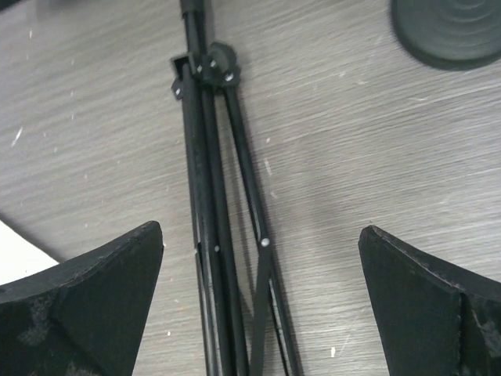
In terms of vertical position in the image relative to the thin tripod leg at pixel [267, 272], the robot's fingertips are further up.
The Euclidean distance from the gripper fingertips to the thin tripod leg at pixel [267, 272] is 141 millimeters.
